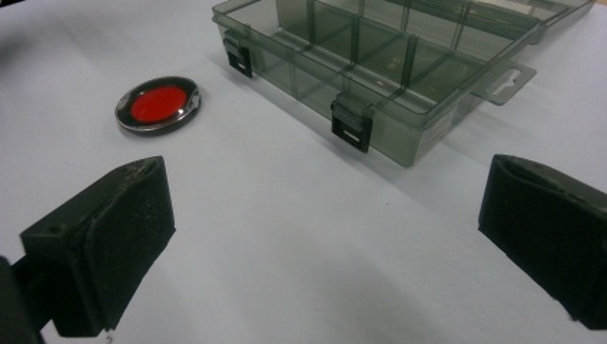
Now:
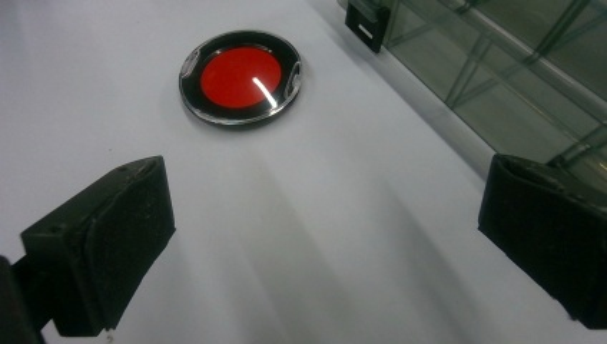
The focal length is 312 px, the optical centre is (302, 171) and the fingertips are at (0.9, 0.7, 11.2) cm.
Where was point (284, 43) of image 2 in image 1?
[187, 80]
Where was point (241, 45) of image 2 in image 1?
[158, 86]
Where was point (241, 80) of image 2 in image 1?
[159, 105]
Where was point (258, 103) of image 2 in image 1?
[170, 115]
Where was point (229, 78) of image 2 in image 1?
[151, 105]
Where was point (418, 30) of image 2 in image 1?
[278, 63]
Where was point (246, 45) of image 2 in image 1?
[162, 86]
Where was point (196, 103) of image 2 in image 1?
[128, 122]
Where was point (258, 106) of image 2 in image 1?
[170, 116]
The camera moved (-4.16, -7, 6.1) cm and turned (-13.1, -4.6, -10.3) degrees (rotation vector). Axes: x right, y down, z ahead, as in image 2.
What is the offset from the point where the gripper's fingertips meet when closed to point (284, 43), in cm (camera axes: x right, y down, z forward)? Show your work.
Match in image 1: (187, 80)
Lens distortion: small
With the camera's turn undone = (187, 80) rotated by (13.1, 4.6, 10.3) degrees = (230, -20)
Parallax in y = -20 - 43 = -63 px
Pixels from centre = -20 - 171 = -191 px
Depth = (focal length * move down - pixels from centre * move ahead) / parallax = (312 * (-7) - (-191) * 6.1) / (-63) = (-2184 - (-1165.1)) / (-63) = -1018.9 / (-63) = 16.2 cm
Right of the camera = (x - centre x) * depth / focal length = (284 - 302) * 16.2 / 312 = -0.9 cm
Down from the camera = (y - centre y) * depth / focal length = (43 - 171) * 16.2 / 312 = -6.6 cm
Offset = (right, down, depth) - fingertips = (-0.9, -6.6, 16.2) - (0.9, 0.7, 11.2) = (-1.8, -7.3, 5.0) cm
Between the fingers? no
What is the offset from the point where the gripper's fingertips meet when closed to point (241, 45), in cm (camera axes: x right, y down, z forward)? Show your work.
Match in image 1: (158, 86)
Lens distortion: small
With the camera's turn undone = (158, 86) rotated by (13.1, 4.6, 10.3) degrees = (199, -18)
Parallax in y = -18 - 45 = -63 px
Pixels from centre = -18 - 171 = -189 px
Depth = (focal length * move down - pixels from centre * move ahead) / parallax = (312 * (-7) - (-189) * 6.1) / (-63) = (-2184 - (-1152.9)) / (-63) = -1031.1 / (-63) = 16.4 cm
Right of the camera = (x - centre x) * depth / focal length = (241 - 302) * 16.4 / 312 = -3.2 cm
Down from the camera = (y - centre y) * depth / focal length = (45 - 171) * 16.4 / 312 = -6.6 cm
Offset = (right, down, depth) - fingertips = (-3.2, -6.6, 16.4) - (0.9, 0.7, 11.2) = (-4.1, -7.3, 5.2) cm
Between the fingers? no
